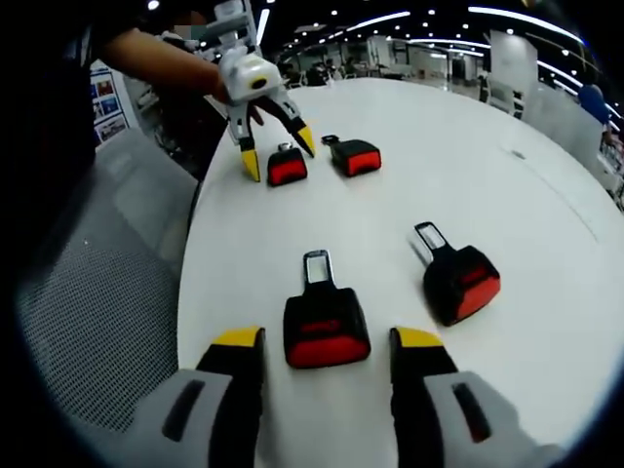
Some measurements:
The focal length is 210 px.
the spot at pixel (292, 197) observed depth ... 24 centimeters
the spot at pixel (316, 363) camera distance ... 10 centimeters
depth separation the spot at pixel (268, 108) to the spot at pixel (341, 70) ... 357 centimeters
